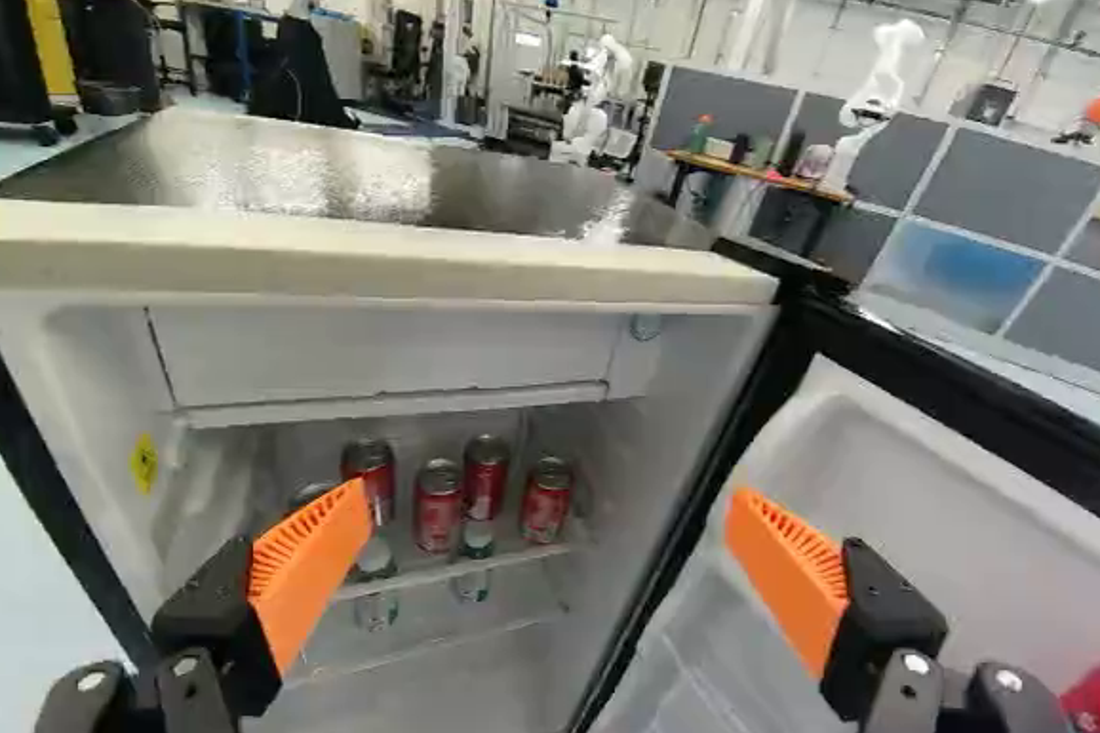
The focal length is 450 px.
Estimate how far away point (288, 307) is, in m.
0.213
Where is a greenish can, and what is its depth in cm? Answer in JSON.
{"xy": [377, 614], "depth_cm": 60.4}
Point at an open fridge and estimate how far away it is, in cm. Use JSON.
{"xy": [385, 339], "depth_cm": 32.6}
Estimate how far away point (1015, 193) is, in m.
2.577
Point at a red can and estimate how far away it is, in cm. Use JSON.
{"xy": [436, 507], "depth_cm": 49.3}
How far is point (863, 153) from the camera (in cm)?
276.5
